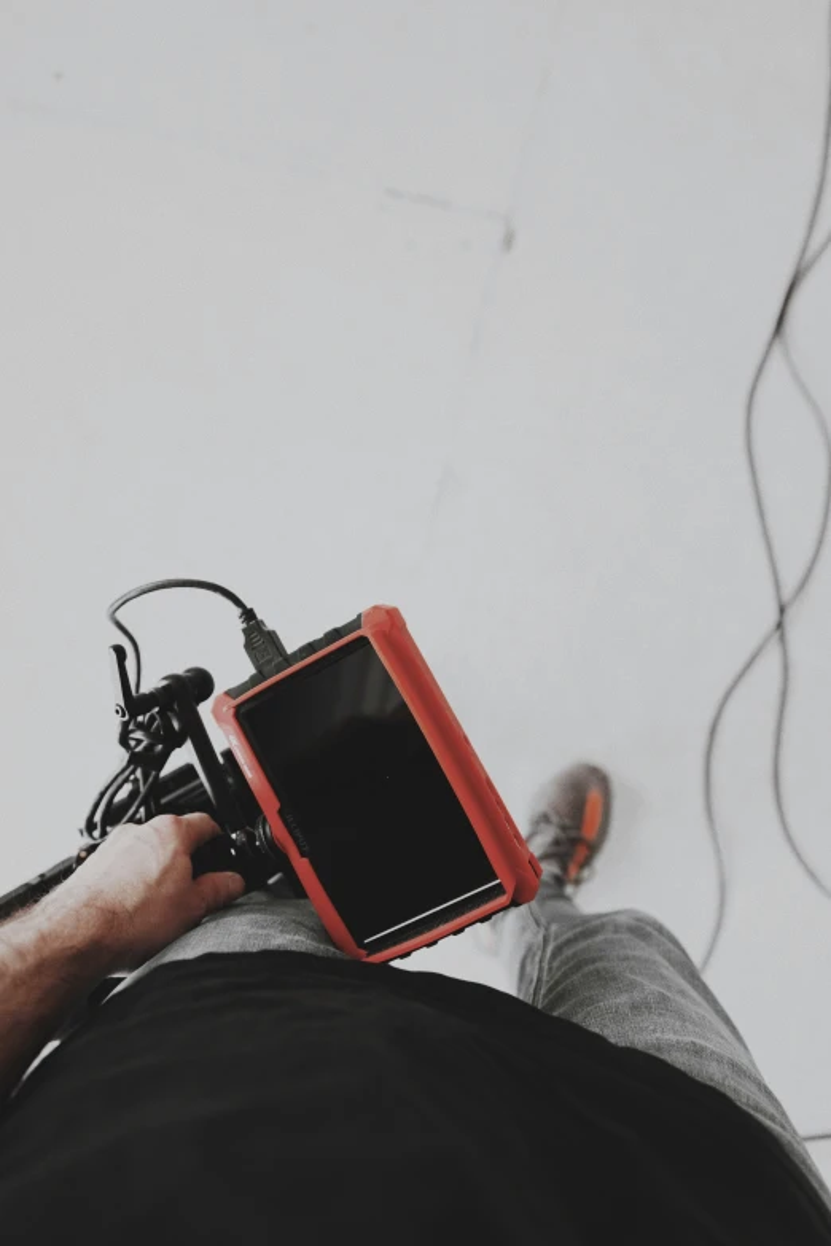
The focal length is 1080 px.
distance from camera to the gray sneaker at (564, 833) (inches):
53.5
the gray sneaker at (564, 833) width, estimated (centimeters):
9.5
